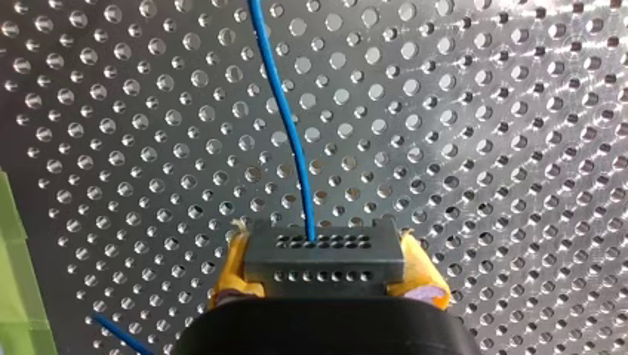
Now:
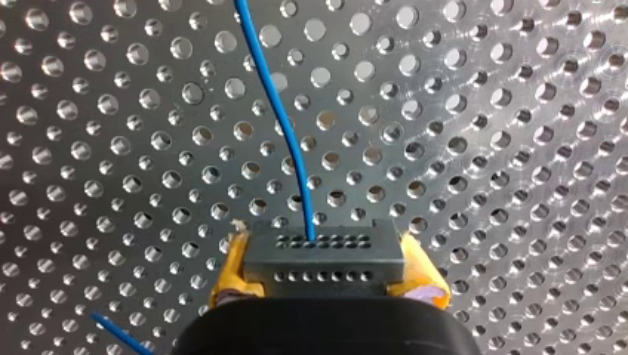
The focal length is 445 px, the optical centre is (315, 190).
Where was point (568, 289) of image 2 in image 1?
[574, 295]
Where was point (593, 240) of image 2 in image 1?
[593, 255]
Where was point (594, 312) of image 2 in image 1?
[597, 315]
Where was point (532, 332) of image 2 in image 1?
[546, 331]
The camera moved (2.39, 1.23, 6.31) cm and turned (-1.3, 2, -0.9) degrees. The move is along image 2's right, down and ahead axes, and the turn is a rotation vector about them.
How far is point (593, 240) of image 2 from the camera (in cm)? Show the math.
In image 1: (593, 255)
Lens distortion: small
Without the rotation = (593, 255) rotated by (1.3, -2, 0.9) degrees = (570, 248)
Parallax in x = 570 - 593 = -23 px
Pixels from centre = 570 - 315 = 255 px
Depth = (focal length * move right - pixels from centre * move ahead) / parallax = (445 * 2.39 - 255 * 6.31) / (-23) = (1063.55 - 1609.05) / (-23) = -545.5 / (-23) = 23.7 cm
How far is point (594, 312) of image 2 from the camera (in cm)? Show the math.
In image 1: (597, 315)
Lens distortion: small
Without the rotation = (597, 315) rotated by (1.3, -2, 0.9) degrees = (572, 306)
Parallax in x = 572 - 594 = -22 px
Pixels from centre = 572 - 315 = 257 px
Depth = (focal length * move right - pixels from centre * move ahead) / parallax = (445 * 2.39 - 257 * 6.31) / (-22) = (1063.55 - 1621.67) / (-22) = -558.12 / (-22) = 25.4 cm
